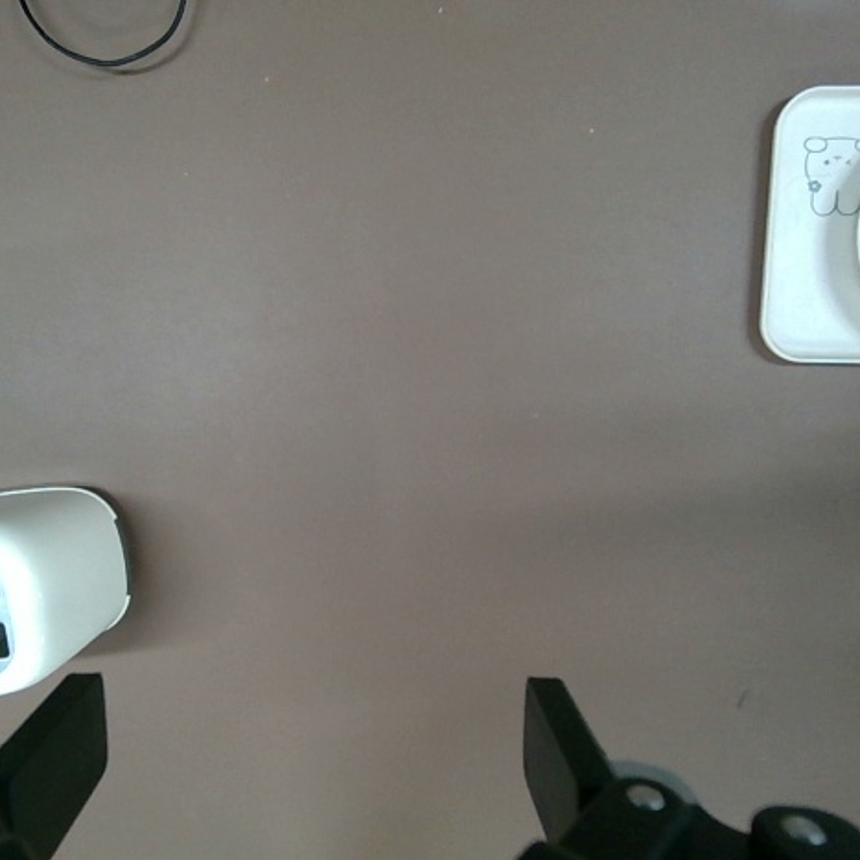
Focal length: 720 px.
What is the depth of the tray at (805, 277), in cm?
57.8
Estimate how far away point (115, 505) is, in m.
0.642
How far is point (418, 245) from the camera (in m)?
0.605
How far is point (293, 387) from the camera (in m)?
0.623
